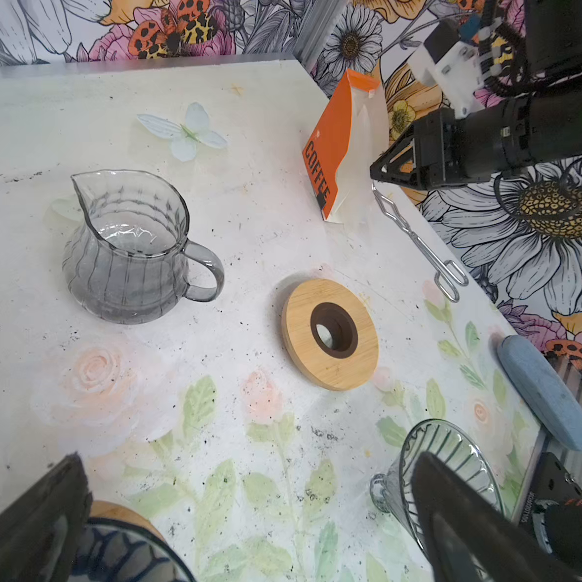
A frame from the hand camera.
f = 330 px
1. Tell me the gap between the fingertips and the orange coffee packet at (328, 153). Answer in a sentence.
The distance separating the orange coffee packet at (328, 153) from the fingertips is 0.441 meters.
2. Tell me the gap between the fingertips and the patterned cup at (123, 559). Answer in a sentence.
The distance separating the patterned cup at (123, 559) from the fingertips is 0.054 meters.
